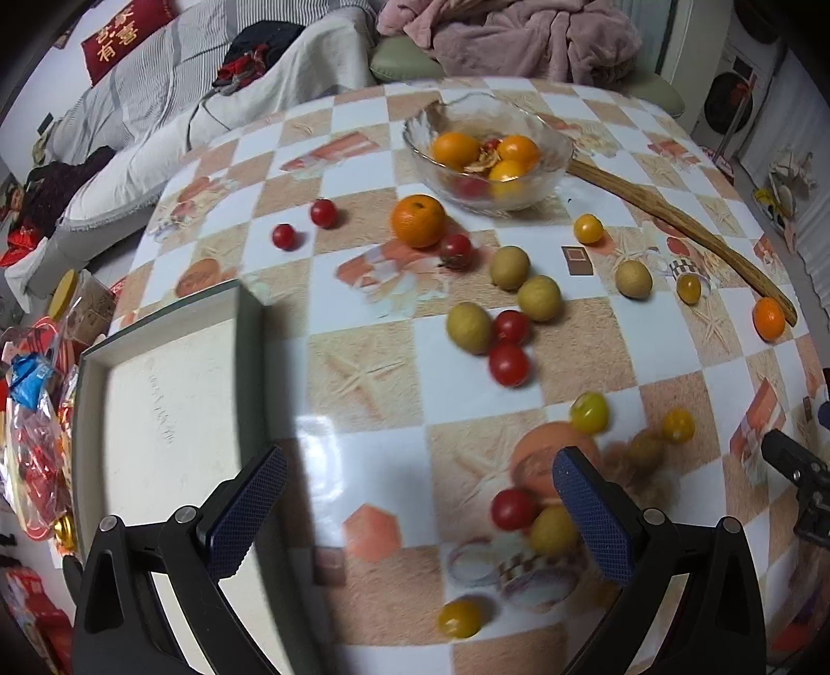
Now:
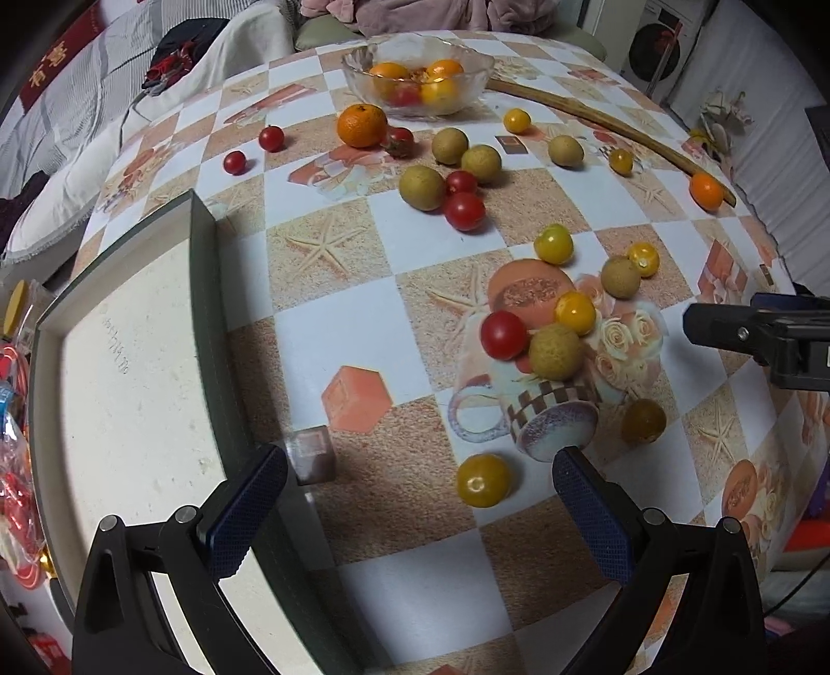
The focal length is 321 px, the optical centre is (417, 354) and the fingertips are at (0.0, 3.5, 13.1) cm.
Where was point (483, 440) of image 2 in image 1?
[473, 585]
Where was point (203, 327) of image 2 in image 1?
[243, 433]
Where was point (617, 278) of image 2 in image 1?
[645, 447]
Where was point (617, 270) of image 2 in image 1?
[648, 439]
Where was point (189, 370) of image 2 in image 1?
[230, 468]
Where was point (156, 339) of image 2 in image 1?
[199, 423]
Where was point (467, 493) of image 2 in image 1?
[444, 628]
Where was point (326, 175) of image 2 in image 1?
[374, 279]
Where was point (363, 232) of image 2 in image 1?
[402, 366]
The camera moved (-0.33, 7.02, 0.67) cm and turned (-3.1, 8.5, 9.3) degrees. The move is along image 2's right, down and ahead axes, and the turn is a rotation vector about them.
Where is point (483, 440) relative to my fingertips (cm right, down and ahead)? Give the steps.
In image 1: (473, 585)
Lens distortion: too large to triangulate
Estimated depth ≈ 13.6 cm
Right of the camera ≈ 2.9 cm
Down from the camera ≈ 3.8 cm
Offset = (right, down, depth) - fingertips = (2.9, 3.8, 13.6) - (0.0, 3.5, 13.1) = (2.9, 0.3, 0.5) cm
Would closing now pinch that exact spot? maybe
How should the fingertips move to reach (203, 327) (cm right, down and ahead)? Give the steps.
In image 1: (243, 433)
Lens distortion: too large to triangulate
Estimated depth ≈ 12.2 cm
Right of the camera ≈ -9.8 cm
Down from the camera ≈ -1.2 cm
Offset = (right, down, depth) - fingertips = (-9.8, -1.2, 12.2) - (0.0, 3.5, 13.1) = (-9.8, -4.7, -0.9) cm
Would closing now pinch that exact spot? no
